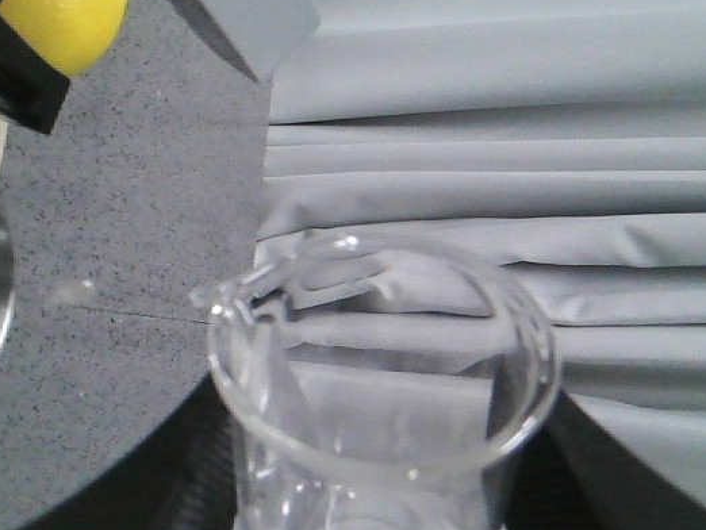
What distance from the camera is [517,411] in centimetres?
10.1

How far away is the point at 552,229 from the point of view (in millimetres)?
565

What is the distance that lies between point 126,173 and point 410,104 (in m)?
0.297

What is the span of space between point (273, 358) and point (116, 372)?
14.04 inches

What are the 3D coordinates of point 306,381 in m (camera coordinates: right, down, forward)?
(-0.009, 0.023, 0.130)

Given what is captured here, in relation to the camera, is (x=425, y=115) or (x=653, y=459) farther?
(x=425, y=115)

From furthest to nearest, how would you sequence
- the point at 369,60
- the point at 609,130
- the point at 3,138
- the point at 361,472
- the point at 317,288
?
the point at 369,60 → the point at 609,130 → the point at 3,138 → the point at 317,288 → the point at 361,472

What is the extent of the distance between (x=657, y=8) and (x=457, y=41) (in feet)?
0.606

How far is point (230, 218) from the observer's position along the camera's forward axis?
0.589m

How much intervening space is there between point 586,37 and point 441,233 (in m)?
0.221

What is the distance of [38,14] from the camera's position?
0.853 feet

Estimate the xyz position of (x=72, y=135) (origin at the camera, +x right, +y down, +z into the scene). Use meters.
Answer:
(-0.160, -0.074, 0.385)

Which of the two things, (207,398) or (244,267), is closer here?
(207,398)

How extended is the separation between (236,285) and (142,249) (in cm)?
36.6

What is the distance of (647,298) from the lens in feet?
1.788

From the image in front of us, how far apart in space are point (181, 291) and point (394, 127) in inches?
10.52

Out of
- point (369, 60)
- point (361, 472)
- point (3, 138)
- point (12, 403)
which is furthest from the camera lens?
point (369, 60)

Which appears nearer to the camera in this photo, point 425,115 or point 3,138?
point 3,138

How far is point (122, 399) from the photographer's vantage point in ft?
1.480

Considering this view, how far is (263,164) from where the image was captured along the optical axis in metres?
0.650

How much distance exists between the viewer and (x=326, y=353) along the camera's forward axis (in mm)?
133

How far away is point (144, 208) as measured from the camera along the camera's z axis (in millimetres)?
459

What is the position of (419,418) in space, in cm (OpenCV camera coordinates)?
(1.4, 3.3, 14.3)
